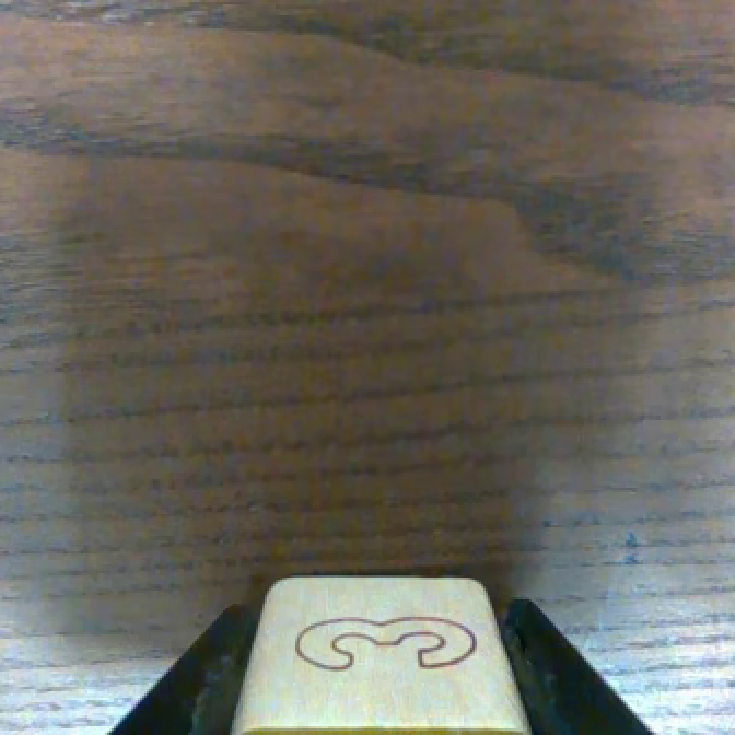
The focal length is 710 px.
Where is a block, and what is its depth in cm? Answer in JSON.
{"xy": [379, 707], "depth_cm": 7.1}
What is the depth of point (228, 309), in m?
0.088
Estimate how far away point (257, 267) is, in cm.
8.7
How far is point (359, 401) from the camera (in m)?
0.091
